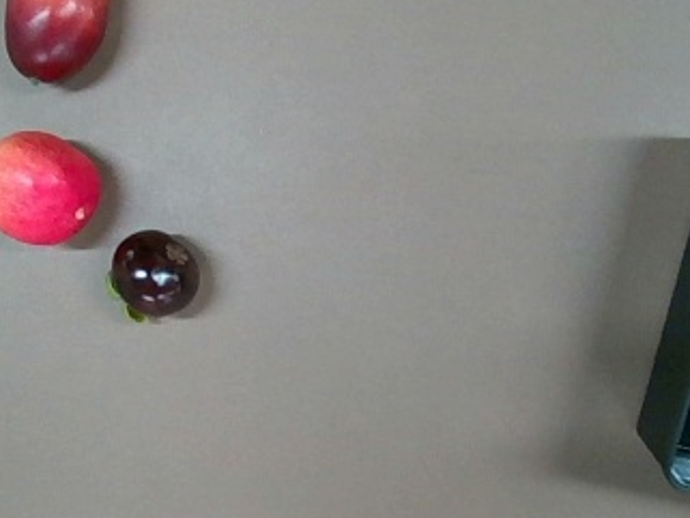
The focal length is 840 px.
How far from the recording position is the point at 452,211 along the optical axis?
603 millimetres

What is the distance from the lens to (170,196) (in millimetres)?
617

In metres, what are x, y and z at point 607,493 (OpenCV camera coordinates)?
(0.194, 0.173, 0.599)

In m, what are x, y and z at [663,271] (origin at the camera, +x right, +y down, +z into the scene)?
(0.228, 0.010, 0.595)

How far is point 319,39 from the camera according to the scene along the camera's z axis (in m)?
0.608

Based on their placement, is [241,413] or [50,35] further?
[241,413]

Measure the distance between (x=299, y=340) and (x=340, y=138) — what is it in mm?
149

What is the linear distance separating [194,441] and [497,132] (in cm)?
31.7

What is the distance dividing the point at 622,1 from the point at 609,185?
0.127 metres

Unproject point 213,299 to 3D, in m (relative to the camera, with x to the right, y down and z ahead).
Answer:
(-0.096, 0.031, 0.615)

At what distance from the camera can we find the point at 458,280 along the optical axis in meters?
0.603

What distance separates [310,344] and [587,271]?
0.679ft

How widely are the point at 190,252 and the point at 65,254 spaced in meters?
0.107

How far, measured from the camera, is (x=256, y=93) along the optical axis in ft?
2.006

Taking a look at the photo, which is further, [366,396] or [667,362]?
[366,396]

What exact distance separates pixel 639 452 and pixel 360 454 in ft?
0.673

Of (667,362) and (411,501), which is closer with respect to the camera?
(667,362)

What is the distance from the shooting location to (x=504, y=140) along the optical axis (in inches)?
23.62

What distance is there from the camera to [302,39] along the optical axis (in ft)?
1.997

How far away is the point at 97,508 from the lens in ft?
2.048

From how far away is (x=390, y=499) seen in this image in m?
0.609
